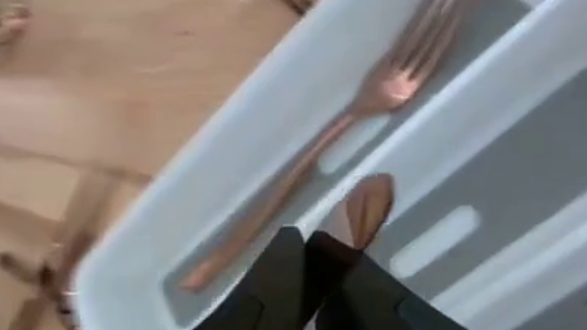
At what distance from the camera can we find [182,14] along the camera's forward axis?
0.298 meters

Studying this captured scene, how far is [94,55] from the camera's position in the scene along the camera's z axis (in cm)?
34.0

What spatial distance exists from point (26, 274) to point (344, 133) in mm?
277

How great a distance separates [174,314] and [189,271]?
0.024 meters

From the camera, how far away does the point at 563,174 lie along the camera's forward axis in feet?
0.586

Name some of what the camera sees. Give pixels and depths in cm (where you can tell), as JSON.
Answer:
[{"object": "copper spoon", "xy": [360, 207]}, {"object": "white tray", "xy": [556, 12]}, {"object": "fork", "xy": [379, 92], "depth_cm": 21.7}]

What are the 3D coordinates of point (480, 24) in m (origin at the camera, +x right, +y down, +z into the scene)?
(0.075, -0.057, 0.200)

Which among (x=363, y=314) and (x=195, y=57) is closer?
(x=363, y=314)

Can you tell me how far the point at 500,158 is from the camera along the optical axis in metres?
0.190

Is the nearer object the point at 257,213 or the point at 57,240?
the point at 257,213

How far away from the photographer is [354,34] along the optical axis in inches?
8.41

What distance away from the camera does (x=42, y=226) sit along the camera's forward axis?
34.7 centimetres

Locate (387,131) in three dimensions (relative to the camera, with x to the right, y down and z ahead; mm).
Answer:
(40, -15, 214)

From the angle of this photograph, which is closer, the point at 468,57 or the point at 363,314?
the point at 363,314

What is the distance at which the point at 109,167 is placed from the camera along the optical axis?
31.6 cm

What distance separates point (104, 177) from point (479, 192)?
9.27 inches

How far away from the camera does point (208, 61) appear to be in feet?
0.924

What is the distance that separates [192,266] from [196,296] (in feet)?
0.054
